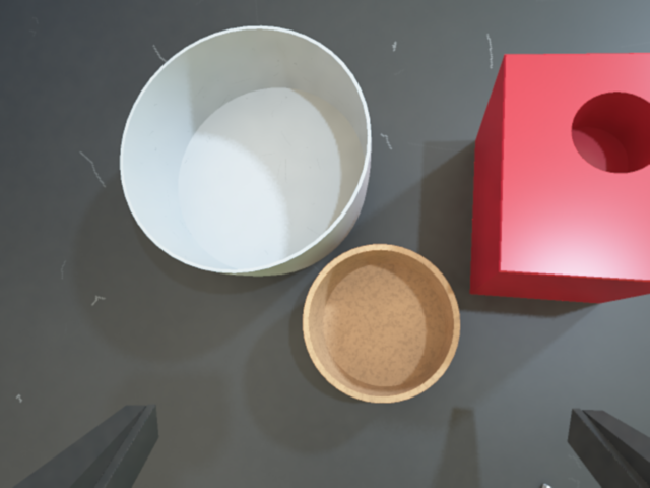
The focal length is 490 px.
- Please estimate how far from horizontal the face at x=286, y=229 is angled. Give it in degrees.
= 0
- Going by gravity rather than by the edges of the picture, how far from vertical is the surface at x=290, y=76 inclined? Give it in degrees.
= 8
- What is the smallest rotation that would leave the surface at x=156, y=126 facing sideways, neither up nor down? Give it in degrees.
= 6
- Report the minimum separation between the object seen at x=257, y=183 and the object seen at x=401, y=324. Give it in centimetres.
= 0.7
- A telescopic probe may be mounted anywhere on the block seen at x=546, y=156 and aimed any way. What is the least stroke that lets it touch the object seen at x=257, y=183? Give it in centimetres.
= 4.3
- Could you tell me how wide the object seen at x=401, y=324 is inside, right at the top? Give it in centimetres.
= 5.4
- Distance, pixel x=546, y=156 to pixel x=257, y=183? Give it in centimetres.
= 12.9
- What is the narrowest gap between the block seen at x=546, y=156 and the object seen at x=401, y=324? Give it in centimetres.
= 1.0
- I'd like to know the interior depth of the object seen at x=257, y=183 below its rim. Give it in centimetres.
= 4.0
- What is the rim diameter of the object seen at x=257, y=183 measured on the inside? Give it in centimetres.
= 10.0
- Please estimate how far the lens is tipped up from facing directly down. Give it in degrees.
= 15
